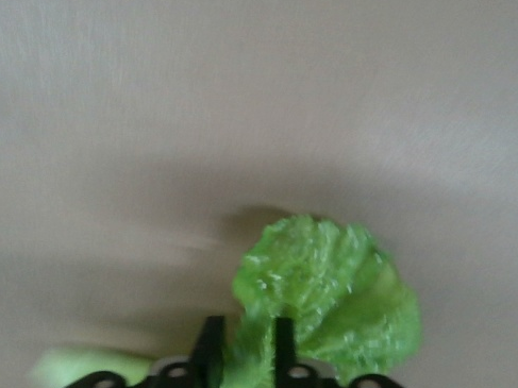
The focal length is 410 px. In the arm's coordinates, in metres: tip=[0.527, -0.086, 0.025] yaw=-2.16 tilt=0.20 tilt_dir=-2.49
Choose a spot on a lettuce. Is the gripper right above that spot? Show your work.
Lettuce: pixel (330, 287)
Spot straight below the gripper: (247, 353)
Offset right in the picture ≈ 0.038 m
Offset up in the picture ≈ 0.021 m
Picture right, in the arm's axes = (cos(yaw), sin(yaw)) = (cos(-2.16), sin(-2.16)) = (-0.556, -0.831)
Picture up, in the arm's axes = (-sin(yaw), cos(yaw)) = (0.831, -0.556)
Move = offset right * picture right + offset up * picture up = 0.038 * (-0.556, -0.831) + 0.021 * (0.831, -0.556) = (-0.004, -0.043) m
Target = tip + move = (0.527, -0.086) + (-0.004, -0.043) = (0.523, -0.129) m
Length of the move = sqrt((-0.004)^2 + (-0.043)^2) = 0.043 m
Lined up (within 0.02 m)? 0.043 >= 0.02, so no
